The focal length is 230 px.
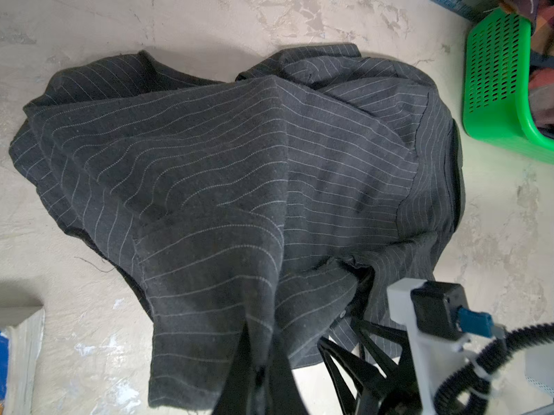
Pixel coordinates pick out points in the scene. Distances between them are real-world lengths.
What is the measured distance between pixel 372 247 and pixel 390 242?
37mm

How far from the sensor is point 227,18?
27.9 centimetres

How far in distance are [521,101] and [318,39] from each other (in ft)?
0.979

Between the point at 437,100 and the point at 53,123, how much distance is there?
466 millimetres

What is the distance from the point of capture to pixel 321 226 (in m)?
0.302

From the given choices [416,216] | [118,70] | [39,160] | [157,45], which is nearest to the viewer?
[39,160]

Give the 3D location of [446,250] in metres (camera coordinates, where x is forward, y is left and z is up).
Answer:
(0.430, -0.293, -0.069)

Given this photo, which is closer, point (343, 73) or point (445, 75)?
point (343, 73)

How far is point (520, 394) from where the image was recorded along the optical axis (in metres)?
0.506

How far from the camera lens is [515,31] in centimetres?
36.8

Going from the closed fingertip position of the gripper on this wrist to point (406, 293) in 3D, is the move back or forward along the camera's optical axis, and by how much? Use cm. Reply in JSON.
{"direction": "forward", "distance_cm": 10.0}

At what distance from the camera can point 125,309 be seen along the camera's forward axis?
23.7 cm

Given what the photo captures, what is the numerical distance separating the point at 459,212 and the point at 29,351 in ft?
1.910

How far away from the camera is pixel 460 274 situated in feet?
1.454

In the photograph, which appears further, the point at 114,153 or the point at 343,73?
the point at 343,73

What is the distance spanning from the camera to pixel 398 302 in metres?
0.200

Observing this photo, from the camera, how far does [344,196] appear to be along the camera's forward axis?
320 mm

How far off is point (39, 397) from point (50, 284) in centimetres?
9.9

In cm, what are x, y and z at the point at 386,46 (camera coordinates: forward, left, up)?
(38.1, -17.4, 24.1)

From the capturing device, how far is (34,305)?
0.679 ft

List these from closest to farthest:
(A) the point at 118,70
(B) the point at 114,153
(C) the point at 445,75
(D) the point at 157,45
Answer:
(B) the point at 114,153 → (A) the point at 118,70 → (D) the point at 157,45 → (C) the point at 445,75

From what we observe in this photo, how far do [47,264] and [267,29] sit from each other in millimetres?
354

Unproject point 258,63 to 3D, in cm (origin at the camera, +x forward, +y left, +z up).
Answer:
(29.5, 2.5, 17.4)

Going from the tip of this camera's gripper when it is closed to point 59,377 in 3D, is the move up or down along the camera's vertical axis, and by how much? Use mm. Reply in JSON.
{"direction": "down", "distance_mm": 107}

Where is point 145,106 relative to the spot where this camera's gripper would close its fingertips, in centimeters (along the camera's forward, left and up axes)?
(9.1, 10.4, 12.8)

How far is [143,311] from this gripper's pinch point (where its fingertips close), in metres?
0.210

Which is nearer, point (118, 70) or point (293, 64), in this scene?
point (118, 70)
